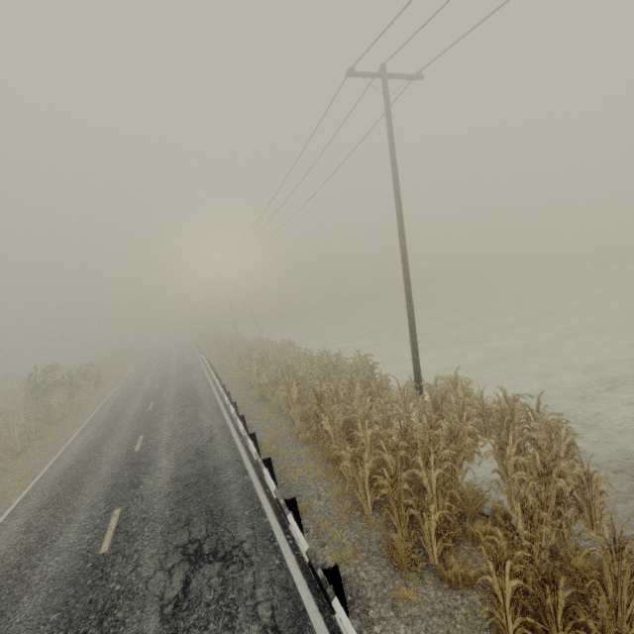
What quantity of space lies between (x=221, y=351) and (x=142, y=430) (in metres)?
15.7

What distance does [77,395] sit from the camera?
85.1ft

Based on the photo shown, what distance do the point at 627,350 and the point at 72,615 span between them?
2099 cm

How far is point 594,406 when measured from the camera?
33.3ft

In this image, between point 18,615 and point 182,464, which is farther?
point 182,464

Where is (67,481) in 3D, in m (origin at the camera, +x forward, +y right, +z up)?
(11.26, -8.85, -5.86)

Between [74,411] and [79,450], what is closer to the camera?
[79,450]

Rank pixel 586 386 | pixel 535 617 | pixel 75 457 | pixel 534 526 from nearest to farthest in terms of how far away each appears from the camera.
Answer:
pixel 535 617 → pixel 534 526 → pixel 586 386 → pixel 75 457

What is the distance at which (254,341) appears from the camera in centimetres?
3102

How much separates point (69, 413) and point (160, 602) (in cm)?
2209

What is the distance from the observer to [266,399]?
16.5m

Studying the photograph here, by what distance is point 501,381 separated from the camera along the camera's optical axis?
45.0ft

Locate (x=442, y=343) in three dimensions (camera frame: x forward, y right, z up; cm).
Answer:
(2272, 898, -188)

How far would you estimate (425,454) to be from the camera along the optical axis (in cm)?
614

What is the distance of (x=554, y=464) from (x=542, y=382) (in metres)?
9.03

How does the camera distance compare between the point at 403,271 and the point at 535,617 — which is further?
the point at 403,271

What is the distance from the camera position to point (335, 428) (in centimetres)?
929

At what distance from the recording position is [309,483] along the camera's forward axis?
8641mm

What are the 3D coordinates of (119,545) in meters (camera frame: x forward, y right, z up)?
(7.35, -4.58, -5.30)

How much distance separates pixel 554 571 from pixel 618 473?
508cm

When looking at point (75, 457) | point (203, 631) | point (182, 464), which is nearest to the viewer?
point (203, 631)
